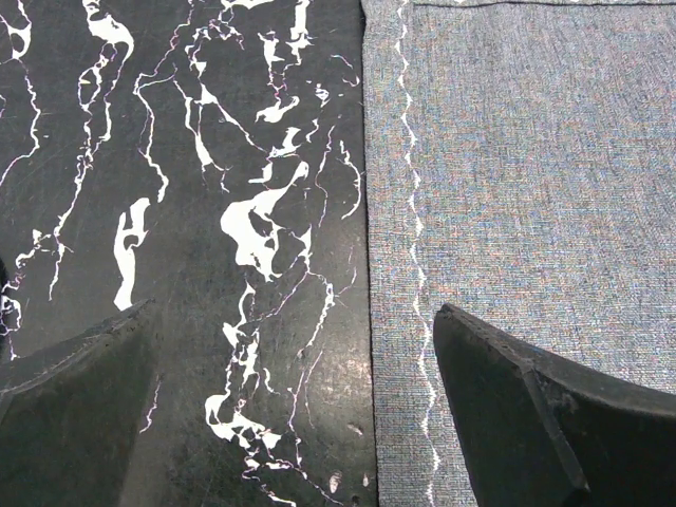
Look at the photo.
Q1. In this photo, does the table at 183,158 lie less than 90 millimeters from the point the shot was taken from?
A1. no

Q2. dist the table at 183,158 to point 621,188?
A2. approximately 200 millimeters

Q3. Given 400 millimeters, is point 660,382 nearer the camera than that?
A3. yes

